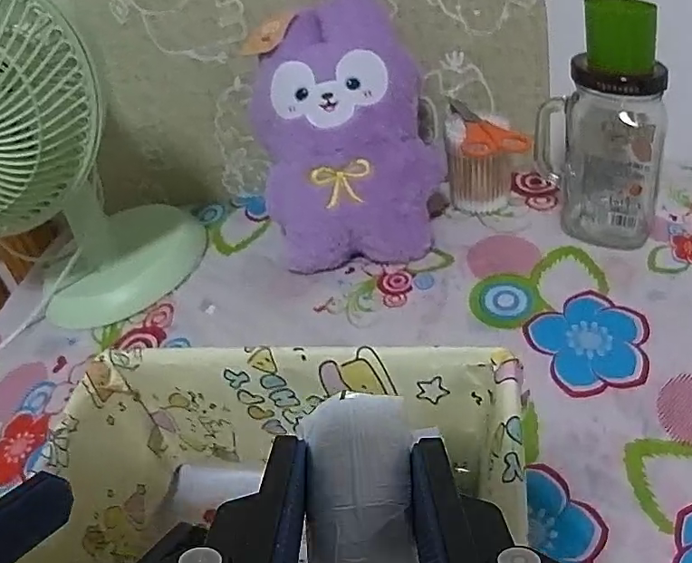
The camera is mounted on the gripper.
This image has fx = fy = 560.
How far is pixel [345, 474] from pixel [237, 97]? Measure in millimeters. 458 millimeters
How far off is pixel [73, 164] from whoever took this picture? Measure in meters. 0.351 meters
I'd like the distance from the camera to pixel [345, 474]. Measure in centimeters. 11.1 centimeters
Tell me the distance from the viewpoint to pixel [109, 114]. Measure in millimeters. 520 millimeters
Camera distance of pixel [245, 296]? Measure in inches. 17.2 inches
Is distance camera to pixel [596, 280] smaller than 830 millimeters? yes
